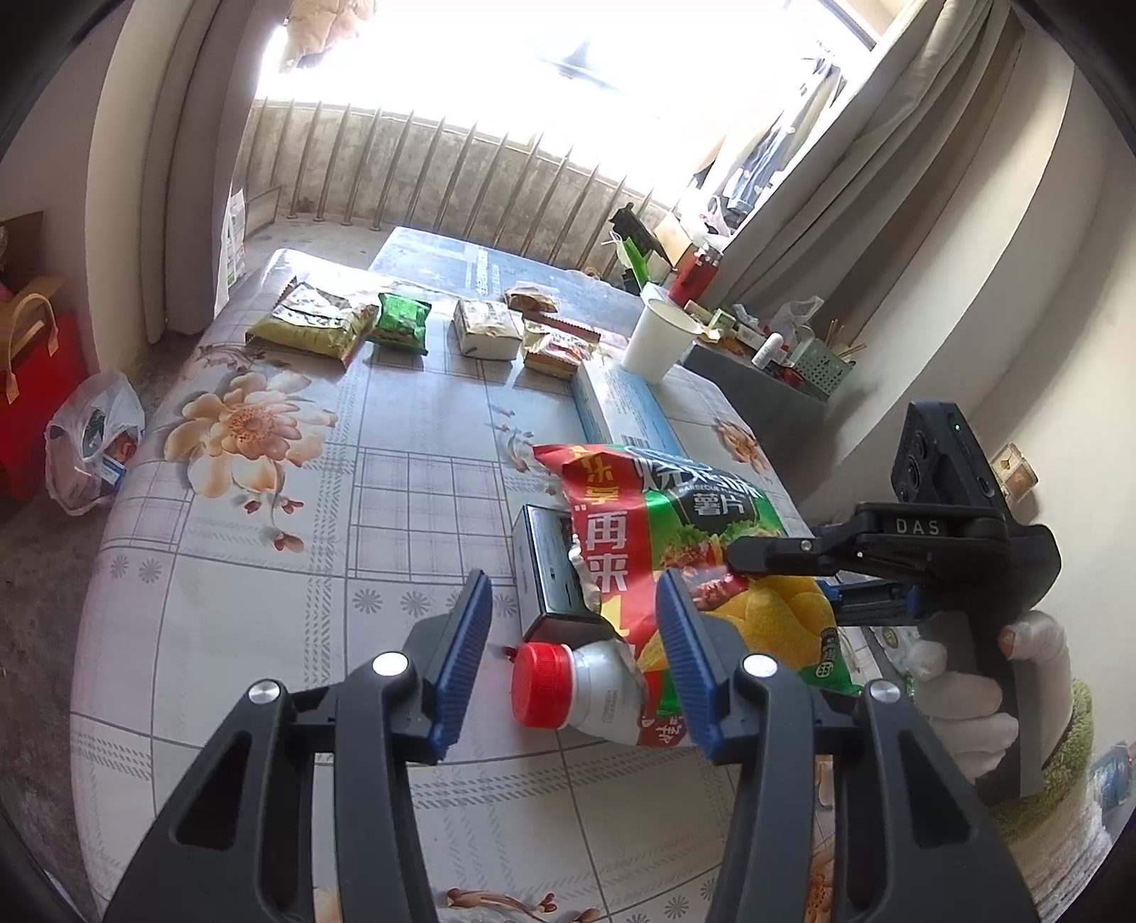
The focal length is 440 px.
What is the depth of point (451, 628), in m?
0.09
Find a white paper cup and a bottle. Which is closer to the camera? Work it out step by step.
White paper cup: at (664, 331), depth: about 45.1 cm
Bottle: at (586, 687), depth: about 17.2 cm
Compare the depths: 17.2 < 45.1
Closer: bottle
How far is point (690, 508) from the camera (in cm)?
19.0
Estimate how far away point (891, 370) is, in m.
1.06
